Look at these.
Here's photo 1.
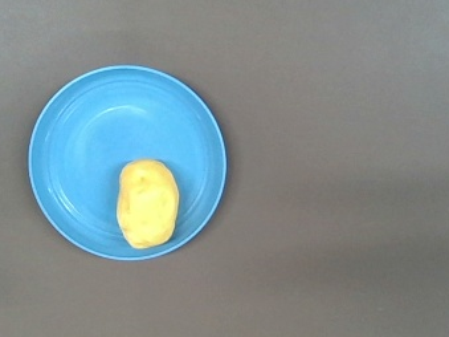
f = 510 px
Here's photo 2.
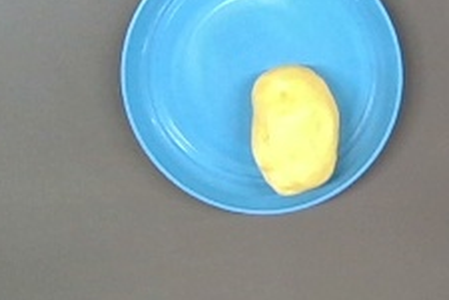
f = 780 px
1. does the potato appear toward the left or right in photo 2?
right
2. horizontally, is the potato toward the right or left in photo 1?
left
